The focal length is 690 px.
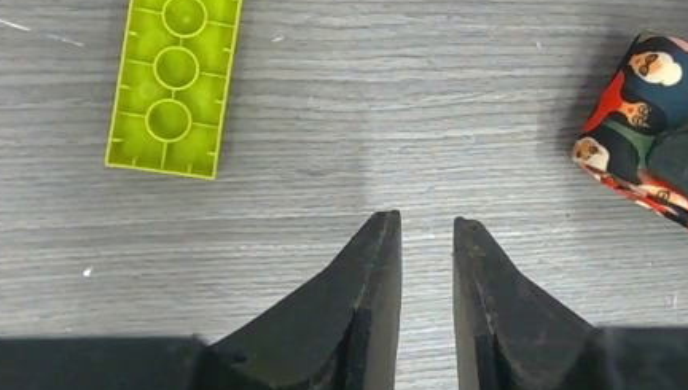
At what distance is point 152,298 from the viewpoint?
0.765 feet

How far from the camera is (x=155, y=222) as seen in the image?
0.230 meters

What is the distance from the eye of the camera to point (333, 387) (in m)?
0.066

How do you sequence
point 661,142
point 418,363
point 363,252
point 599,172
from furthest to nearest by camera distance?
1. point 418,363
2. point 599,172
3. point 661,142
4. point 363,252

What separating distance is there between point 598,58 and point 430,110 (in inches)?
2.67

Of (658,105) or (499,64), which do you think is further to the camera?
(499,64)

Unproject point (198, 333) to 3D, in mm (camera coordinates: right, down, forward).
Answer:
(-46, 45, 236)

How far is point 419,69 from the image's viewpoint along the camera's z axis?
23.6cm

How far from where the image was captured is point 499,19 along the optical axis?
23.8 cm

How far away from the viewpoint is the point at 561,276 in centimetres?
25.2

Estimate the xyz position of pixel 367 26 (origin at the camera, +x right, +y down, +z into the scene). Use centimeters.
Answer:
(0.8, -5.8, 23.2)

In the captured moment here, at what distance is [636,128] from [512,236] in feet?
0.198

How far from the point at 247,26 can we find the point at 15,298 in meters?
0.110

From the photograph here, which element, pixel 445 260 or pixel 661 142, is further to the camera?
pixel 445 260

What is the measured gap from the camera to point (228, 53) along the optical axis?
21.6cm

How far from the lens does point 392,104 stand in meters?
0.236

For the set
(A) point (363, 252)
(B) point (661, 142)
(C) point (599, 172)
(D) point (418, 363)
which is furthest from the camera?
(D) point (418, 363)

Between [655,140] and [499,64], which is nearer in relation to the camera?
[655,140]

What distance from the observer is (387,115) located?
0.236 m

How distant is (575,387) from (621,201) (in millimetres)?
230

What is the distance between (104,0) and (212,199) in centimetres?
7.1

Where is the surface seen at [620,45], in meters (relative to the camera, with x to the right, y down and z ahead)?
(0.104, -0.056, 0.245)
